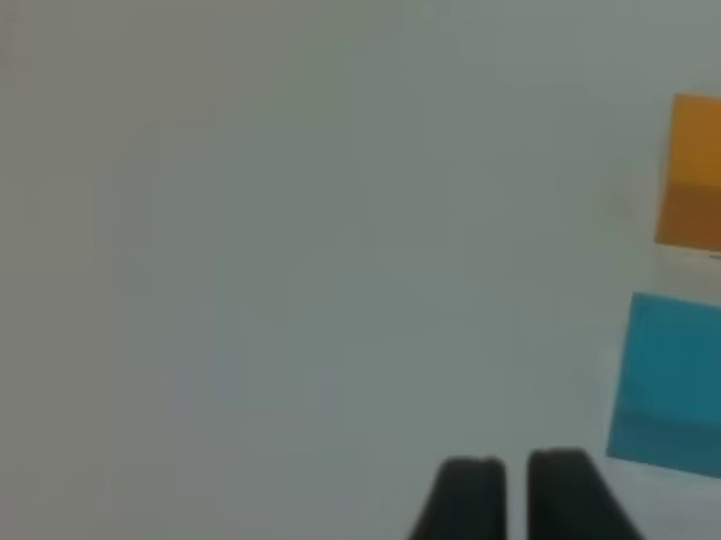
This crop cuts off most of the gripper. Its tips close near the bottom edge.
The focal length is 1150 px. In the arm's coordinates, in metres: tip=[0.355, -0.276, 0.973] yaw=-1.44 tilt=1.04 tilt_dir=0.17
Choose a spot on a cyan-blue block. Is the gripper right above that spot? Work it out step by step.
Cyan-blue block: at (687, 391)
Where the gripper would land: below the picture
Gap right in the picture ≈ 0.052 m
Gap up in the picture ≈ 0.123 m
Picture right, in the arm's axes = (cos(yaw), sin(yaw)) = (cos(-1.44), sin(-1.44)) = (0.130, -0.991)
Picture up, in the arm's axes = (-sin(yaw), cos(yaw)) = (0.991, 0.130)
Move = gap right · picture right + gap up · picture up = 0.052 · (0.130, -0.991) + 0.123 · (0.991, 0.130) = (0.129, -0.036) m
New position = tip + move = (0.355, -0.276) + (0.129, -0.036) = (0.484, -0.312) m
Length of the move = √(0.129² + (-0.036)²) = 0.134 m
Lined up (within 0.02 m)? 0.134 ≥ 0.02, so no
